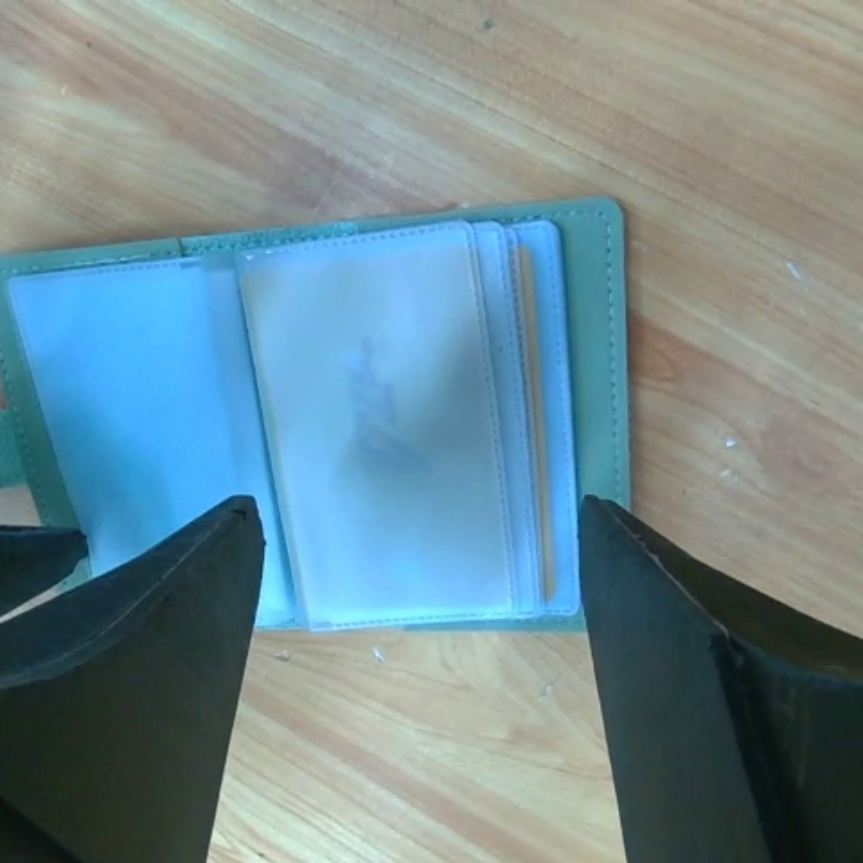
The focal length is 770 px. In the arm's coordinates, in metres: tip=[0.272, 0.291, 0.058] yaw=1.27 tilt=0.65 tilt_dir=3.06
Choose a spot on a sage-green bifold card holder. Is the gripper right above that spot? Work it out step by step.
Sage-green bifold card holder: at (360, 373)
Going straight down, the gripper lands at: (421, 466)
Error right in the image ≈ -0.014 m
Error up in the image ≈ 0.023 m
Image right, in the arm's axes = (cos(yaw), sin(yaw)) = (cos(1.27), sin(1.27)) = (0.296, 0.955)
Image up, in the arm's axes = (-sin(yaw), cos(yaw)) = (-0.955, 0.296)
Move = error right · image right + error up · image up = -0.014 · (0.296, 0.955) + 0.023 · (-0.955, 0.296) = (-0.026, -0.007) m
Target = tip + move = (0.272, 0.291) + (-0.026, -0.007) = (0.246, 0.284) m
Length of the move = √((-0.026)² + (-0.007)²) = 0.027 m
Lined up (within 0.02 m)? 0.027 ≥ 0.02, so no
